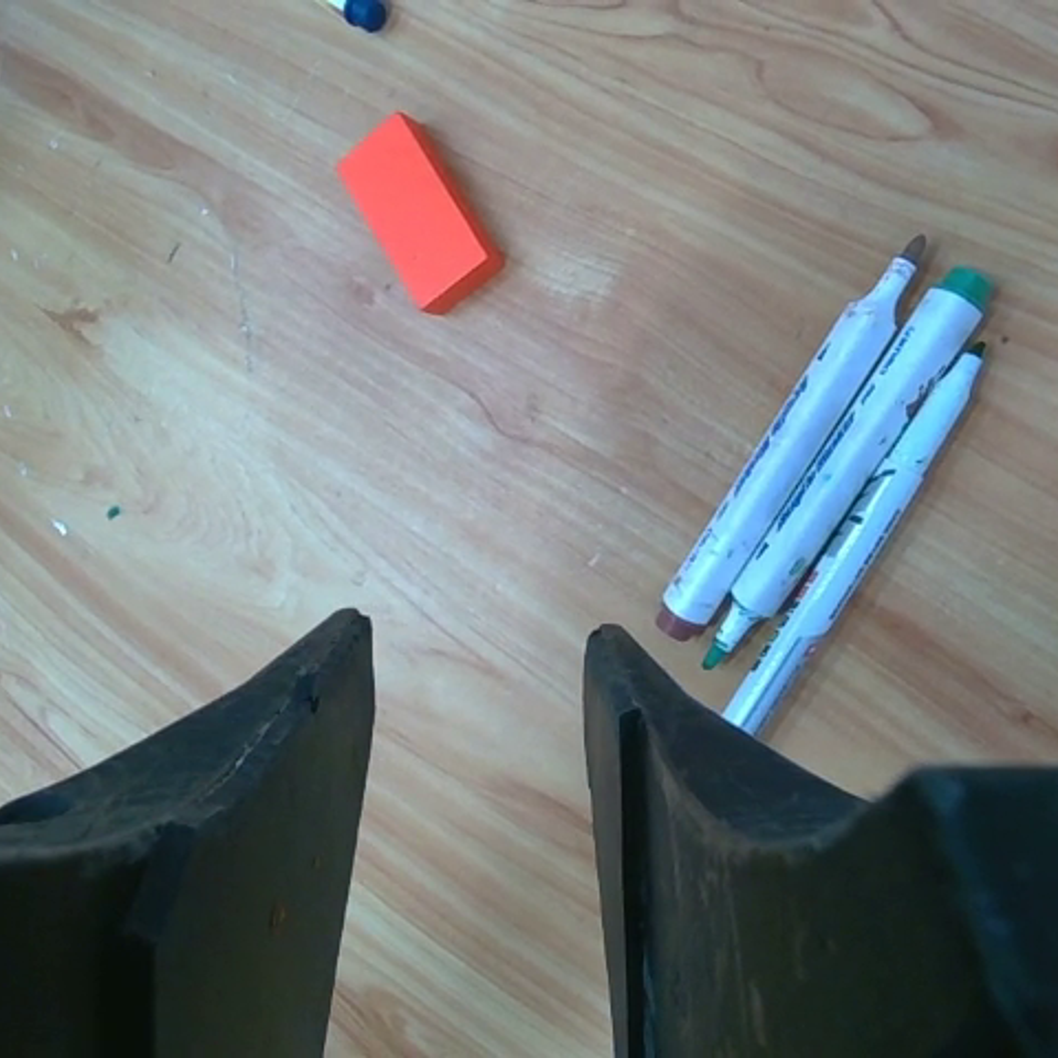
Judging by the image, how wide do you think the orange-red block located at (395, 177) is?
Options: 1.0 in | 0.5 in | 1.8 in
1.0 in
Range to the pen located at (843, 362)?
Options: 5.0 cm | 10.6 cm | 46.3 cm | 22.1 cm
22.1 cm
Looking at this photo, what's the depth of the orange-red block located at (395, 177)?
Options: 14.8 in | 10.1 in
10.1 in
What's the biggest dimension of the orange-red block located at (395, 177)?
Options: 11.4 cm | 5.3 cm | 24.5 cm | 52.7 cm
5.3 cm
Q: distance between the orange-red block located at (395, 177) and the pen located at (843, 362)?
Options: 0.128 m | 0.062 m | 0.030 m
0.128 m
